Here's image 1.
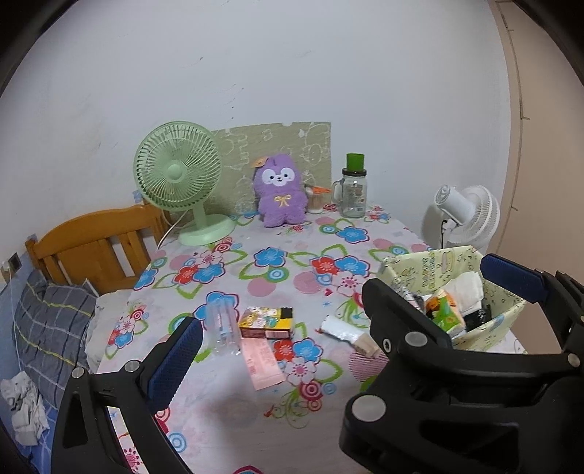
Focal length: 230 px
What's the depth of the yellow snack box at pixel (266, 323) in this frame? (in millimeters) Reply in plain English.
Close to 296 mm.
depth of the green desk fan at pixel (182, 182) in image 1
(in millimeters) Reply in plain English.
Around 433 mm.
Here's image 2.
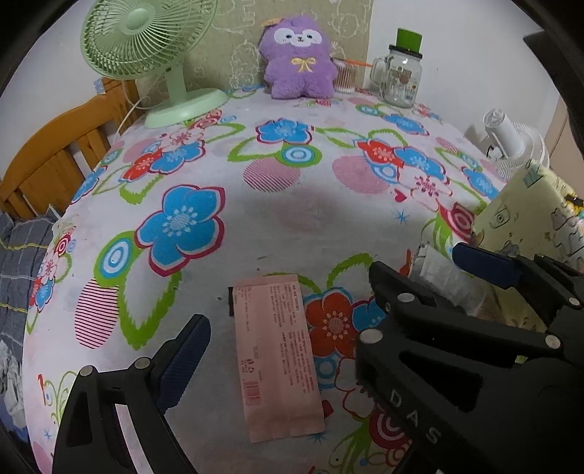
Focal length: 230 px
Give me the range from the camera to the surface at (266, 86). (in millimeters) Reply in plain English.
It's 401 mm away.
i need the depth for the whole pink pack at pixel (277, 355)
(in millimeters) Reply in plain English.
About 105 mm.
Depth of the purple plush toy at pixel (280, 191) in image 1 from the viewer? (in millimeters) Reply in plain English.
Roughly 595 mm.
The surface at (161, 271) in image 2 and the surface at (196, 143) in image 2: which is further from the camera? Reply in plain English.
The surface at (196, 143) in image 2, by depth.
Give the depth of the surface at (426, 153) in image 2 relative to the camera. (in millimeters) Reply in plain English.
Close to 245 mm.
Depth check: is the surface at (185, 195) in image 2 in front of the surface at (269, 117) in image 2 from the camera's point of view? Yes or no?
yes
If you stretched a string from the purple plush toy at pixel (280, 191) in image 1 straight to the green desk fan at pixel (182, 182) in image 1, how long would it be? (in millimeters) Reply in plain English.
The distance is about 263 mm.
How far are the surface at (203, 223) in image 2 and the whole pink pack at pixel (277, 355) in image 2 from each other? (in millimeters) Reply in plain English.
It's about 116 mm.
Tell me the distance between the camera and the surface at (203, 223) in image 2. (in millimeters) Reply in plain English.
I'd estimate 166 mm.
